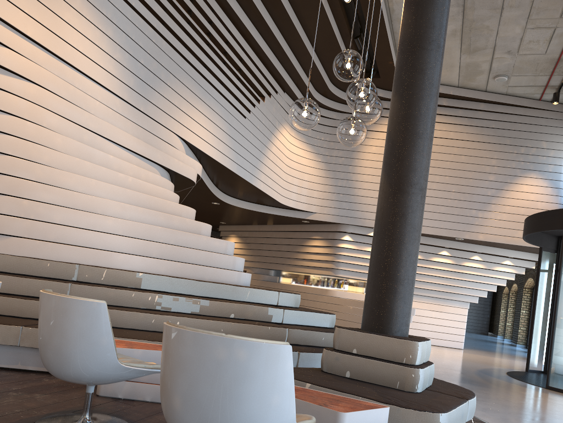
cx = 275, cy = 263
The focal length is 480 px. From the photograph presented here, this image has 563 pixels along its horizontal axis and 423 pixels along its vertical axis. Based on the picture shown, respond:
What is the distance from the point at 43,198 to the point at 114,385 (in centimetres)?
214

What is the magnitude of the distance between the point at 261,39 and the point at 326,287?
21.5 feet

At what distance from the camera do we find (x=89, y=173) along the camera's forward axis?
5105 mm

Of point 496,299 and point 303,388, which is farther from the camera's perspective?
point 496,299

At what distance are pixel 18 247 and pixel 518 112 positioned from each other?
36.6 feet

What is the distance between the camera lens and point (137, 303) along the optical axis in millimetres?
4706

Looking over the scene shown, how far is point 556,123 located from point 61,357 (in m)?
12.3

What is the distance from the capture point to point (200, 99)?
731 centimetres

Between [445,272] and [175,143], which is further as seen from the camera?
[445,272]

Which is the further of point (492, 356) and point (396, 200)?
point (492, 356)

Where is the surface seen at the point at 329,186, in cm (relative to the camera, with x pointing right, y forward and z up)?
(131, 1186, 189)

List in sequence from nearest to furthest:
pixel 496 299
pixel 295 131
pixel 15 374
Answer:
pixel 15 374 < pixel 295 131 < pixel 496 299

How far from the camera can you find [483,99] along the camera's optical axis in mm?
11329

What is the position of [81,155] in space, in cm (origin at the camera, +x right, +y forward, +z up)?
(-203, 506, 114)

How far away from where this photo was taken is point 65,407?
3133 mm

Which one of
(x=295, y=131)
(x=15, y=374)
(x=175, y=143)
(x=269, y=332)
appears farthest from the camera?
(x=295, y=131)

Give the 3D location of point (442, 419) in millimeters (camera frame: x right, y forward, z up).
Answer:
(1004, 2913, -932)

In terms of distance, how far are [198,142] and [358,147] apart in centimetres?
557

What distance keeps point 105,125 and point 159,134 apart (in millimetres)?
1099

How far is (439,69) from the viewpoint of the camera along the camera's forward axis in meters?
3.87

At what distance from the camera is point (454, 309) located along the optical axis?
12919 mm

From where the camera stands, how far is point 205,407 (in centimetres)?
176

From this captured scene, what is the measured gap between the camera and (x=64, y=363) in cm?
255
